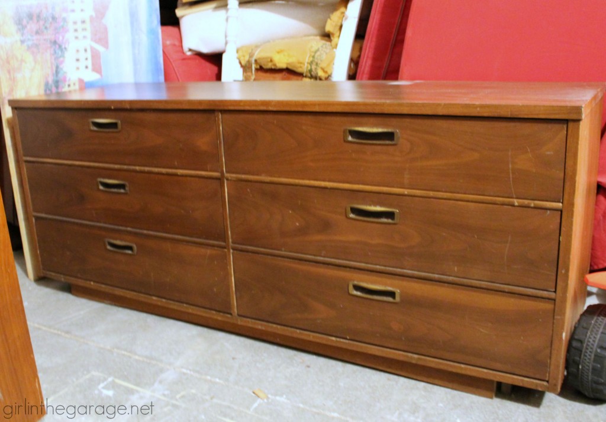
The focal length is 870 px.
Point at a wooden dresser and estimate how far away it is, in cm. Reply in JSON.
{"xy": [328, 213], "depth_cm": 188.5}
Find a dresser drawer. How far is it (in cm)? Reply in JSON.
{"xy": [402, 150], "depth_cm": 177.1}
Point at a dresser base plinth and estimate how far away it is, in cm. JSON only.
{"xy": [284, 340], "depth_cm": 206.1}
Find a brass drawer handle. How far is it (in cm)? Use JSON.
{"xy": [371, 135], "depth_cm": 180.1}
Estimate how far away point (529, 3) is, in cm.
208.2
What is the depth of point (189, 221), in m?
2.079
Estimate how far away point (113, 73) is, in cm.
263.6
